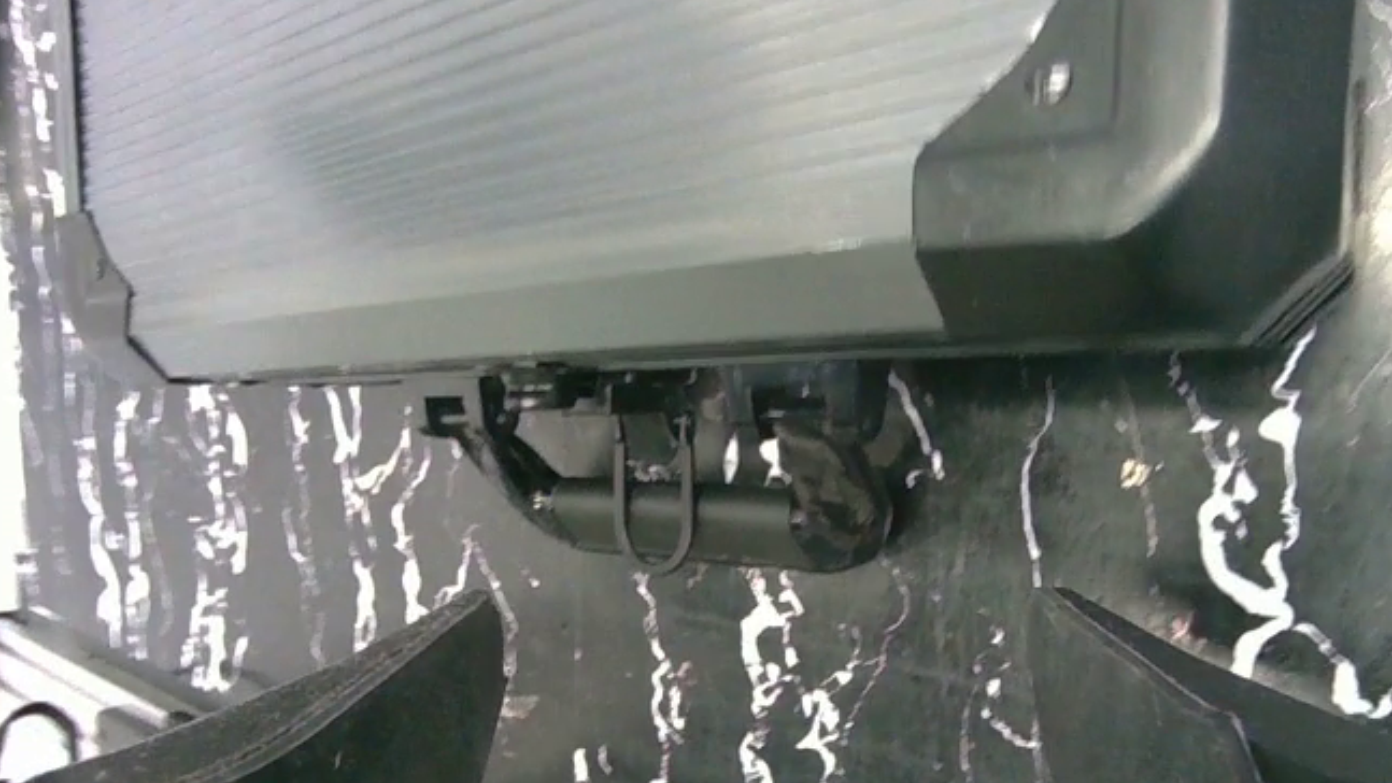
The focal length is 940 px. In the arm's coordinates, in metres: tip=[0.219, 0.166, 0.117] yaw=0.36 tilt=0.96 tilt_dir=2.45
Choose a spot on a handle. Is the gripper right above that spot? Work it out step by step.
Handle: at (693, 515)
Spot straight below the gripper: (1005, 532)
Error right in the image ≈ -0.079 m
Error up in the image ≈ 0.002 m
Image right, in the arm's axes = (cos(yaw), sin(yaw)) = (cos(0.36), sin(0.36)) = (0.936, 0.352)
Image up, in the arm's axes = (-sin(yaw), cos(yaw)) = (-0.352, 0.936)
Move = error right · image right + error up · image up = -0.079 · (0.936, 0.352) + 0.002 · (-0.352, 0.936) = (-0.075, -0.026) m
Goal = tip + move = (0.219, 0.166) + (-0.075, -0.026) = (0.144, 0.140) m
Length of the move = √((-0.075)² + (-0.026)²) = 0.079 m
Lined up (within 0.02 m)? 0.079 ≥ 0.02, so no
